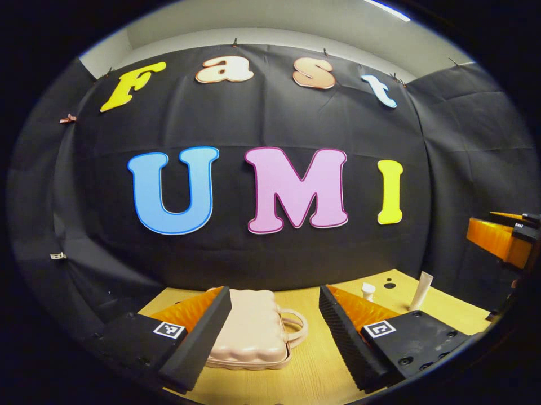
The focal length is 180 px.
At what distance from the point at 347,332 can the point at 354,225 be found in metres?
0.653

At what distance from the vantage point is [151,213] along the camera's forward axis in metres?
0.551

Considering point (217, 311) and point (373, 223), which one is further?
point (373, 223)

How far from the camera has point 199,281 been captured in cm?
63.3

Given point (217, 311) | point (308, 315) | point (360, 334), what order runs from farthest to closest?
point (308, 315)
point (217, 311)
point (360, 334)

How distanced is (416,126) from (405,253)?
80.2 cm

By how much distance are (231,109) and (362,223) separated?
0.699 m

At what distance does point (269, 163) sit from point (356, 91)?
605 millimetres

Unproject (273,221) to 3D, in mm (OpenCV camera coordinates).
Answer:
(8, 75, 615)

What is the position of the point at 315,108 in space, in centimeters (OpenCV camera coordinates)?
(16.9, -41.6, 61.0)

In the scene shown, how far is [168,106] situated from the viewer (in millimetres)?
537

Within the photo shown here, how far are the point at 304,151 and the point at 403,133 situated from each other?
1.885 ft

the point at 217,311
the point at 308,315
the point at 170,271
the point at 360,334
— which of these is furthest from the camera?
the point at 170,271

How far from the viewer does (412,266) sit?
27.54 inches

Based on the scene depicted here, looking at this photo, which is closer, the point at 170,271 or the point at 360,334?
the point at 360,334

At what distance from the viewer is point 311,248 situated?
2.117 feet

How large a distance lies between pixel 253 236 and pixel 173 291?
0.467m

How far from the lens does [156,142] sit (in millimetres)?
545

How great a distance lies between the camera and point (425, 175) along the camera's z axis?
0.672 meters

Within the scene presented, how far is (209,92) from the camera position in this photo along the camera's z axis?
55.9 centimetres

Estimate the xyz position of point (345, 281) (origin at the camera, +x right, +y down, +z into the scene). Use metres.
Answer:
(0.321, 0.391, 0.678)

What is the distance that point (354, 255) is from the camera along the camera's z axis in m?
0.666
